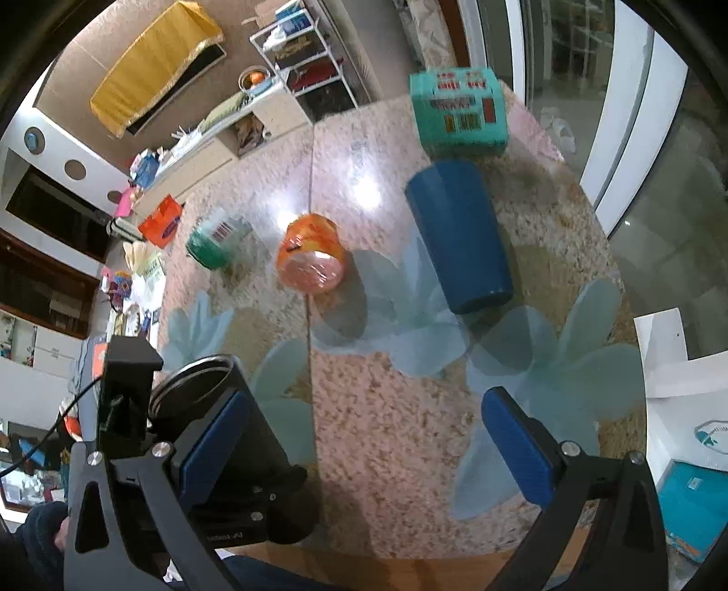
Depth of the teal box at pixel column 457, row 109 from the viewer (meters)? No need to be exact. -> 0.20 m.
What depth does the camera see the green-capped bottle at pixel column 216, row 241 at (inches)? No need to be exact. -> 12 in.
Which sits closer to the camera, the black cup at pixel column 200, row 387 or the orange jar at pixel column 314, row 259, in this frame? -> The black cup.
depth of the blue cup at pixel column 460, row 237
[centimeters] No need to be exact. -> 19 cm.
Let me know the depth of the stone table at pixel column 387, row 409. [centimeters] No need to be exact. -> 23 cm.
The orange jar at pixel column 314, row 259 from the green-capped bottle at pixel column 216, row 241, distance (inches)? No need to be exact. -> 7 in.
